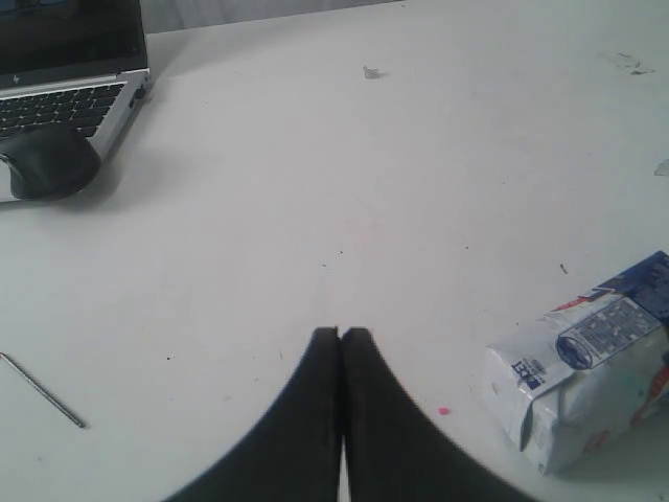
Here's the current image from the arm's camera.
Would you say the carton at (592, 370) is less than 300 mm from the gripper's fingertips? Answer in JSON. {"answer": true}
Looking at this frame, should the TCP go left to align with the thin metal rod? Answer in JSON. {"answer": true}
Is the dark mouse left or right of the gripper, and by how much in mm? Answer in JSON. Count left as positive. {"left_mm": 219}
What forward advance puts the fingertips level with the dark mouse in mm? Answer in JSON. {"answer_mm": 286}
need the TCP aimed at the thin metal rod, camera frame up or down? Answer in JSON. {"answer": "down"}
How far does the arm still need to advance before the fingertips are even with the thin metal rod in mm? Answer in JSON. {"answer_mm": 134}
